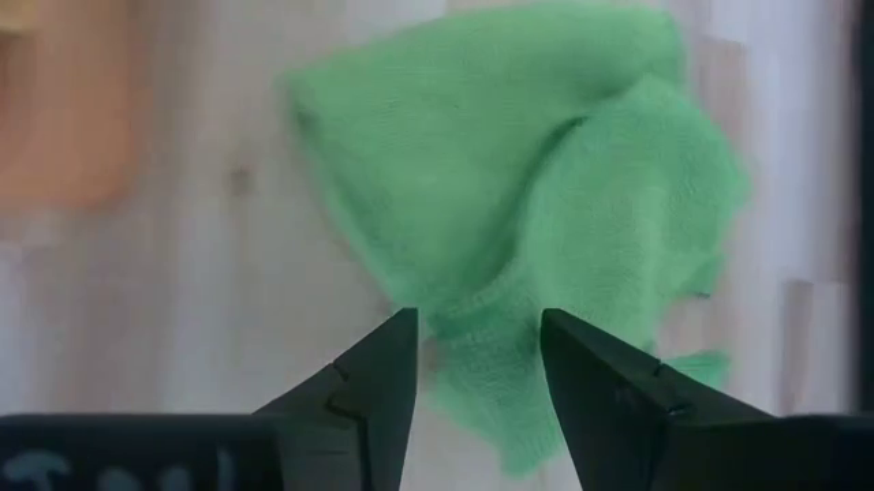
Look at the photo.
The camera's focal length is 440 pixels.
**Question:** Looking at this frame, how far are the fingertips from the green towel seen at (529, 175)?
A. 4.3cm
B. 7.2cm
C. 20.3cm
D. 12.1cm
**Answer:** B. 7.2cm

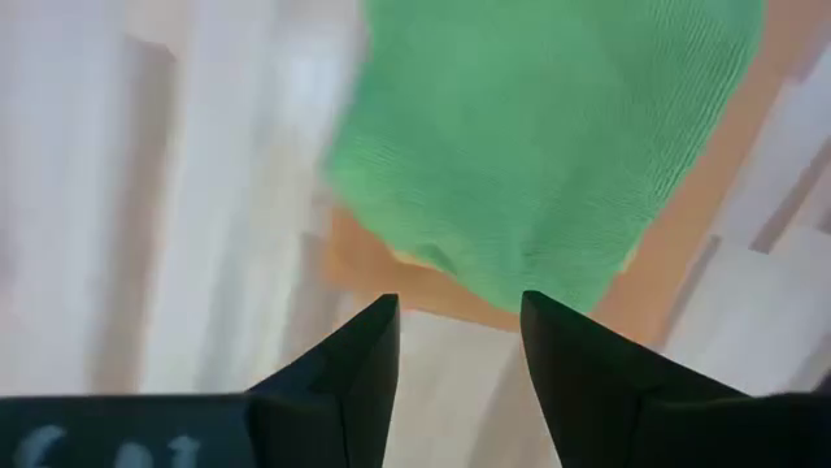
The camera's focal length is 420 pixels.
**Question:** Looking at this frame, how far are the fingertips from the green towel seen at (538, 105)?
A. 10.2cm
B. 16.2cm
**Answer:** A. 10.2cm

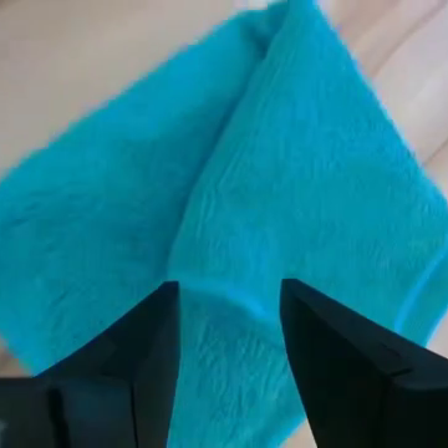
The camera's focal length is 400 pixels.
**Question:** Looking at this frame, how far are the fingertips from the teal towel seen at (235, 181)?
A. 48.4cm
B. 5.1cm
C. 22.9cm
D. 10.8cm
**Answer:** B. 5.1cm

